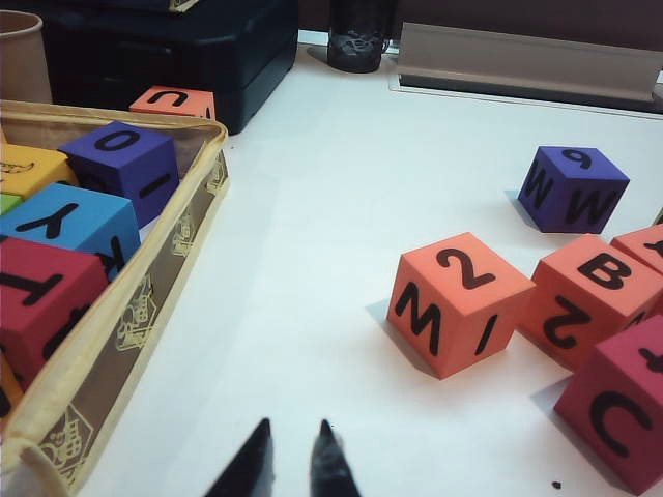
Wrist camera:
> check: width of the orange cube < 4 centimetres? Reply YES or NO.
NO
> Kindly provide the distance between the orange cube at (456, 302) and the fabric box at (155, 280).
around 16.0 centimetres
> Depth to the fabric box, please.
around 25.7 centimetres
